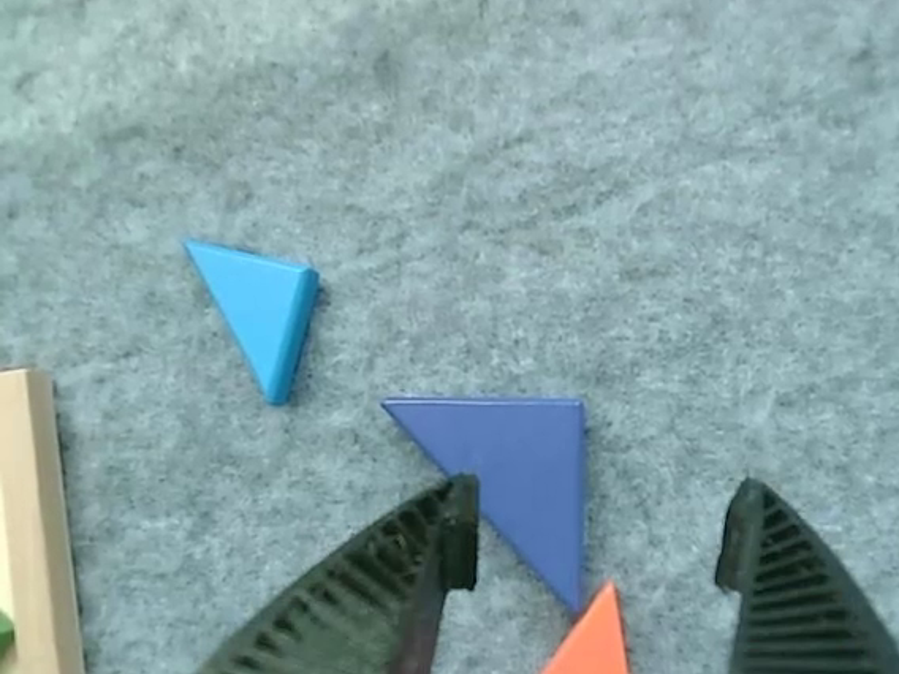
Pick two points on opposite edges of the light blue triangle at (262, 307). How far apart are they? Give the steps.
Actual size ≈ 2.4 cm
Endpoints: (229, 325), (319, 278)
Apparent size = sqrt((319 - 229)^2 + (325 - 278)^2) = 102 px
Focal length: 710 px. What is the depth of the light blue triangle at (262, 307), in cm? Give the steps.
Depth = focal length * actual size / apparent size = 710 * 2.4 / 102 = 16.7 cm
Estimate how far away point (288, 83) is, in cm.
18.9
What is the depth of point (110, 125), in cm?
19.4
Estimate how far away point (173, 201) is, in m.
0.188
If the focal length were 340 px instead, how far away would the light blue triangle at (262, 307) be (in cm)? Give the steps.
Depth = focal length * actual size / apparent size = 340 * 2.4 / 102 = 8.0 cm
